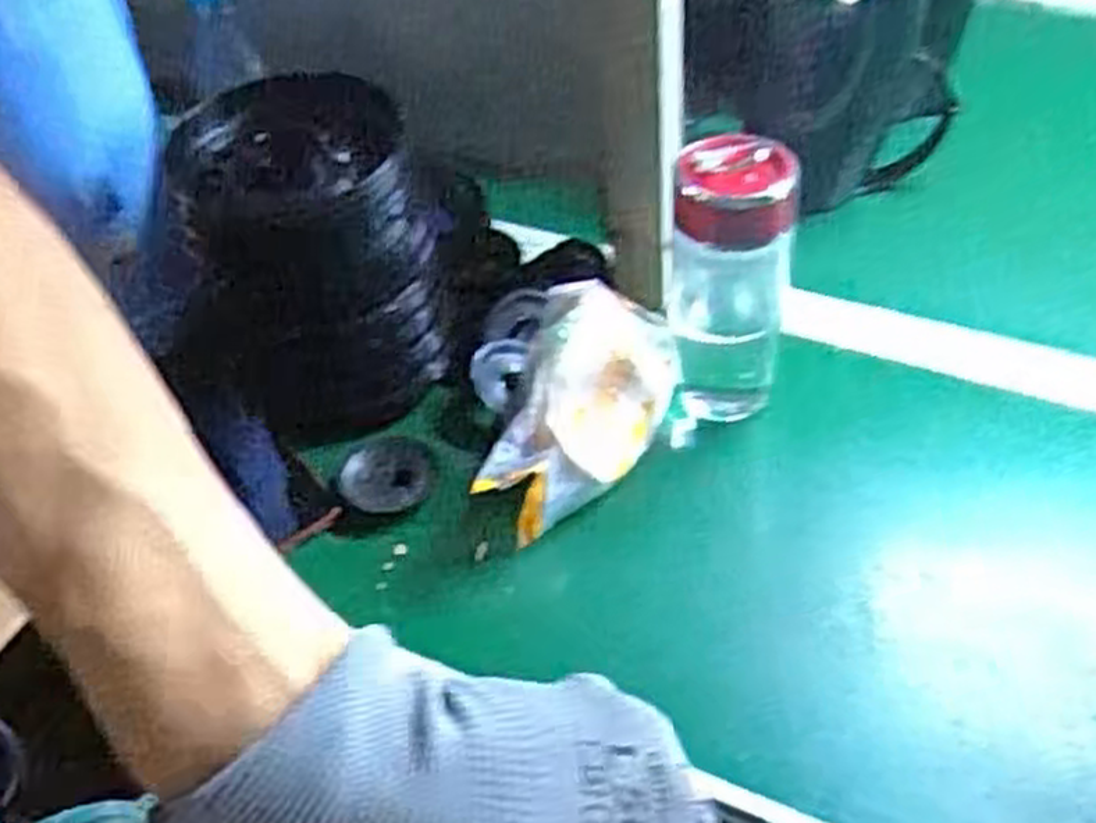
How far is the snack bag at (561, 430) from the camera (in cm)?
68.7
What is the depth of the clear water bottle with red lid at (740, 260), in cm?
67.9
